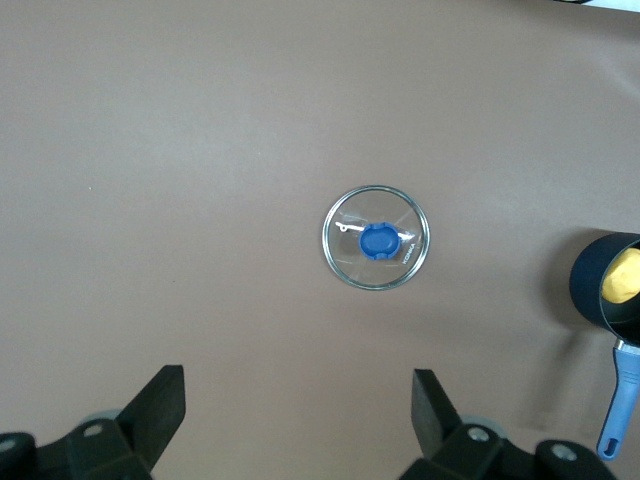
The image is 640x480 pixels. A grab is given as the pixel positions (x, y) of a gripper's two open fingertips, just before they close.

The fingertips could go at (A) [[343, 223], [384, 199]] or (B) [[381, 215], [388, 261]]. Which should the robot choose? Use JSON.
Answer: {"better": "B", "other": "misses"}

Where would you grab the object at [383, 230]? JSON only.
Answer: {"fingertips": [[361, 259], [394, 220]]}

